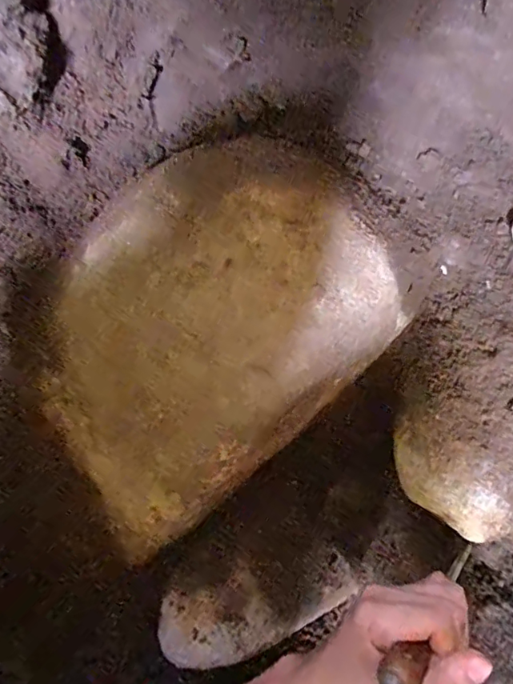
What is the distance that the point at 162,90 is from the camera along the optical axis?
37.8cm

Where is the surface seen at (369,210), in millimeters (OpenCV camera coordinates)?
(78, -91, 337)

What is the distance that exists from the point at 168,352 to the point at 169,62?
0.715 ft

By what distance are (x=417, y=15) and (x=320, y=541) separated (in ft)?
1.37

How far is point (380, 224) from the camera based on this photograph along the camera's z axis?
33.7 centimetres

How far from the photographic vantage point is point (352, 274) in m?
0.30

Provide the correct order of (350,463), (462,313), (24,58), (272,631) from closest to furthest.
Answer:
(24,58), (462,313), (272,631), (350,463)

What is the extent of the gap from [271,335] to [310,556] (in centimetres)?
24.7

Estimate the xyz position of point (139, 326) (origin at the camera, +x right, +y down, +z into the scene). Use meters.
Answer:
(-0.078, -0.011, 0.334)

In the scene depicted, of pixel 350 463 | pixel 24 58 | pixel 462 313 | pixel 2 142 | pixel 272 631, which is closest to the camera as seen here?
pixel 24 58

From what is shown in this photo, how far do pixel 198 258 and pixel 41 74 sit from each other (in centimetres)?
15.5

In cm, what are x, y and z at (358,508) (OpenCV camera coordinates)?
(9.4, 15.2, 45.7)

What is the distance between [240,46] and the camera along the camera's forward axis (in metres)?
0.35

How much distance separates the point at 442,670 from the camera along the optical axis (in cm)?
28.1

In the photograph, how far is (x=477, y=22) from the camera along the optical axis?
1.004 ft

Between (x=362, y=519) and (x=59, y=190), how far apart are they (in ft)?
1.27

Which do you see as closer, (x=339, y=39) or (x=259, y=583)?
(x=339, y=39)

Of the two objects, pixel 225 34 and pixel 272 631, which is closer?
pixel 225 34

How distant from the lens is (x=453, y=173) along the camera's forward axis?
39.7cm

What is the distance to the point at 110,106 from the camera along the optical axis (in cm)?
36.8

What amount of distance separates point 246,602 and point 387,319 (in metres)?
0.26

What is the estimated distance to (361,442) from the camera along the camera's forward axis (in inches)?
18.24

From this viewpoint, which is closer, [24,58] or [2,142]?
[24,58]
